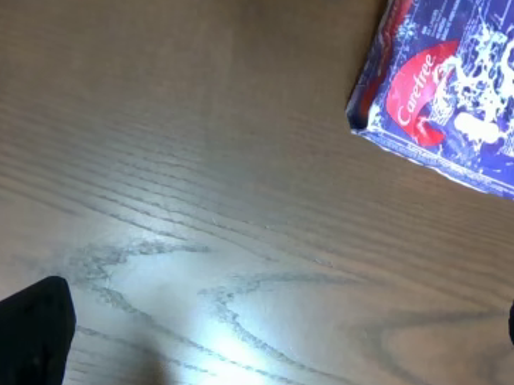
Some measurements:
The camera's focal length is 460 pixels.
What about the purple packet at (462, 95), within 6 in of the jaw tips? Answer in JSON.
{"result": false}
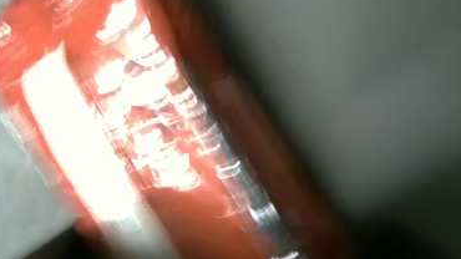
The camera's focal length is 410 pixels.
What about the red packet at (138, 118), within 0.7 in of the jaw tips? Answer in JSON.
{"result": false}
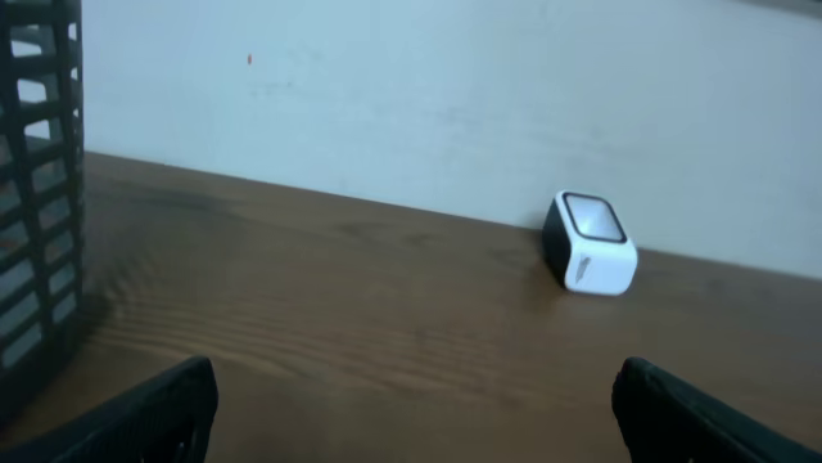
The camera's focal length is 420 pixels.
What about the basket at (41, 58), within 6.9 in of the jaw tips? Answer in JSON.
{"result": false}
